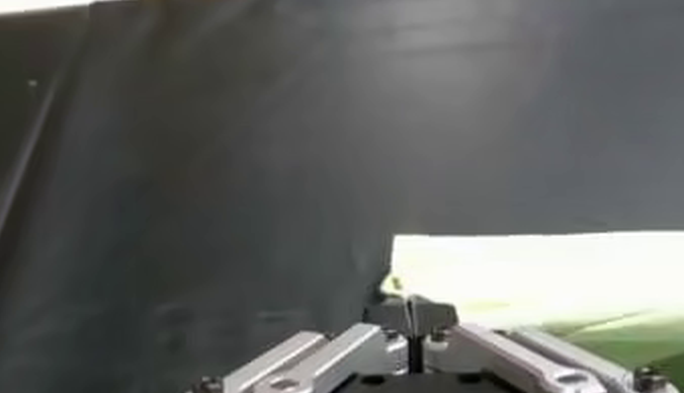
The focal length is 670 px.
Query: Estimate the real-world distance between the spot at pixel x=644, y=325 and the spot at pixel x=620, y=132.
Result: About 6.0 inches, straight-line.
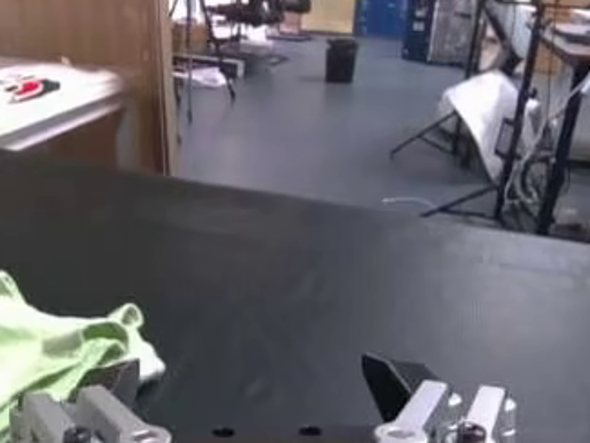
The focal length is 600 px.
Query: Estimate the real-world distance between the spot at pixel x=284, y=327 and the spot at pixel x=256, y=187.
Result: About 97.1 inches, straight-line.
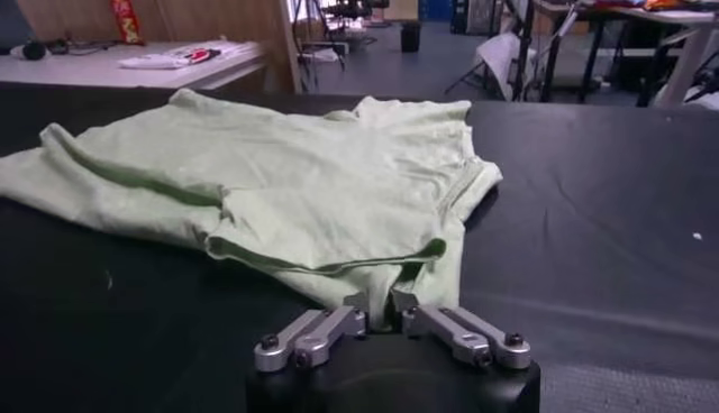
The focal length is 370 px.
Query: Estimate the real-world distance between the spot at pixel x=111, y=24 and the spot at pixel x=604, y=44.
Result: About 148.9 inches, straight-line.
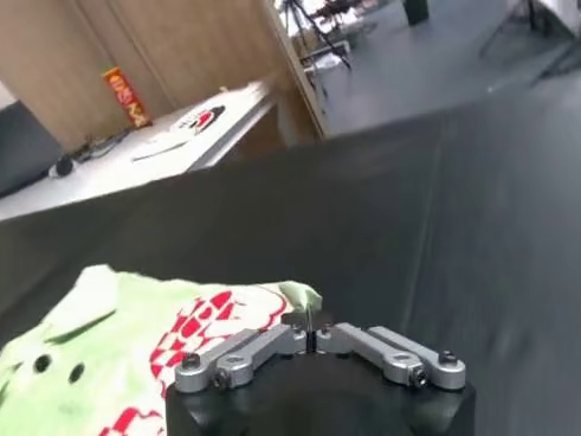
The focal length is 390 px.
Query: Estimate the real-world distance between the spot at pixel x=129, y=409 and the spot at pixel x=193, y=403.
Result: About 4.6 inches, straight-line.
